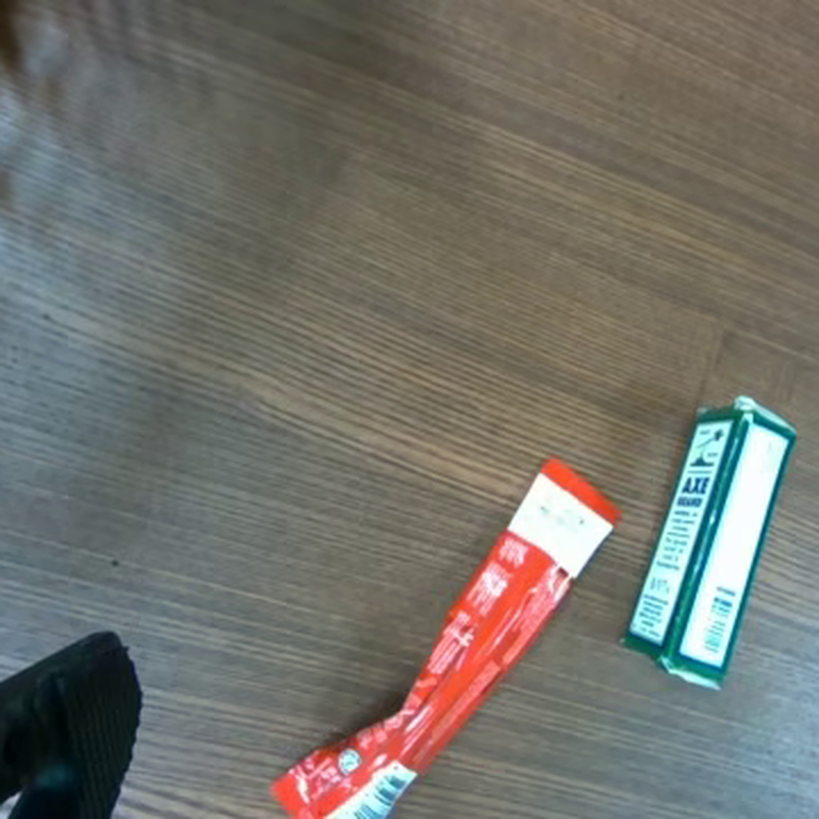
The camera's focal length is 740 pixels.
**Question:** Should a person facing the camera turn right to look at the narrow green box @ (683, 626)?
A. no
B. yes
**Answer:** A

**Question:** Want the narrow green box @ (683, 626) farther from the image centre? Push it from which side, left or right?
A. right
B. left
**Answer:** B

